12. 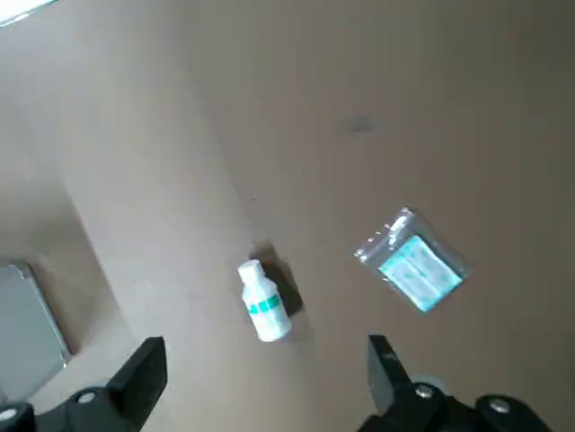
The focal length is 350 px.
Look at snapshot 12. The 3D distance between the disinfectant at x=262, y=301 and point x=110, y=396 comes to 33.4 centimetres.
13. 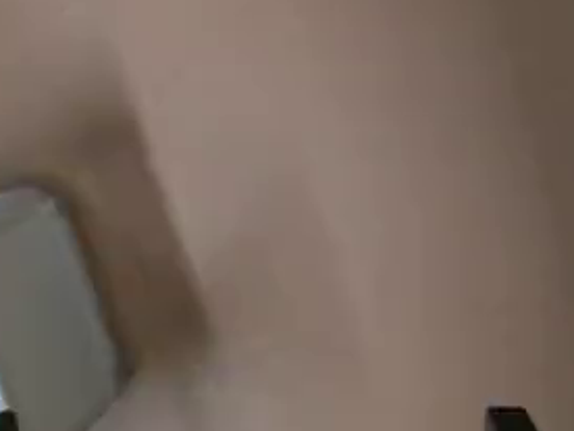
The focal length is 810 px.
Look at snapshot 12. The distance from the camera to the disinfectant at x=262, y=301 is 43.2 centimetres.
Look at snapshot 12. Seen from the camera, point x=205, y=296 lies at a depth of 48.0 centimetres.
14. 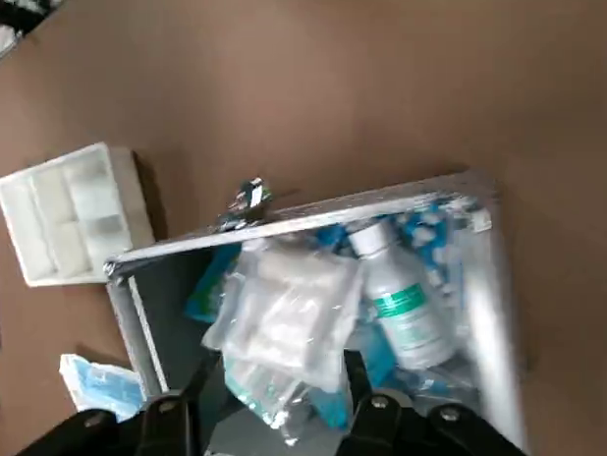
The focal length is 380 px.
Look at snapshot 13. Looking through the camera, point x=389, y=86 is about 46.0 centimetres away.
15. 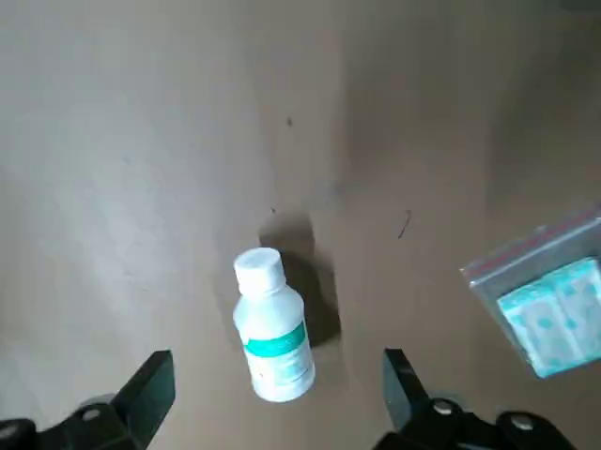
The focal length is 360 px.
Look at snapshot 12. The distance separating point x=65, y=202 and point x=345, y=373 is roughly 45.3 centimetres.
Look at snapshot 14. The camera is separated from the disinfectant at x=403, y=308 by 24.0 centimetres.
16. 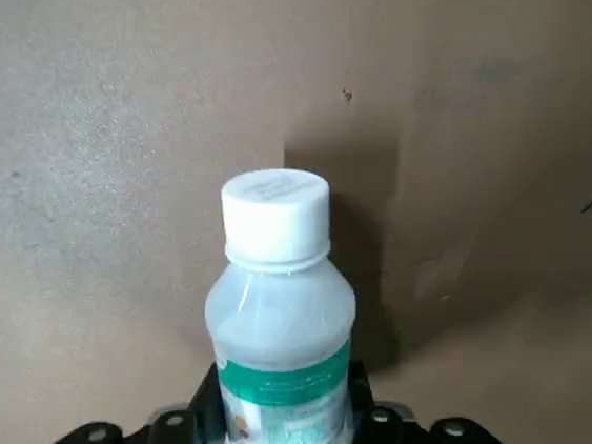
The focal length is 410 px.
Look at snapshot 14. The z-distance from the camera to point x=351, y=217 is 17.2 centimetres.
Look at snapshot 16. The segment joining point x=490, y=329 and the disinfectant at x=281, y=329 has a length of 9.0 centimetres.
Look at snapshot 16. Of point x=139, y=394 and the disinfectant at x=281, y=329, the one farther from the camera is point x=139, y=394.
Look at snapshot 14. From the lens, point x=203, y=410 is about 11.7 centimetres away.
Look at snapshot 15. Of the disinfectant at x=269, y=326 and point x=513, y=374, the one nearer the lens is the disinfectant at x=269, y=326.
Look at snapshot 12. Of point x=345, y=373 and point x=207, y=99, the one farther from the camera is point x=345, y=373.
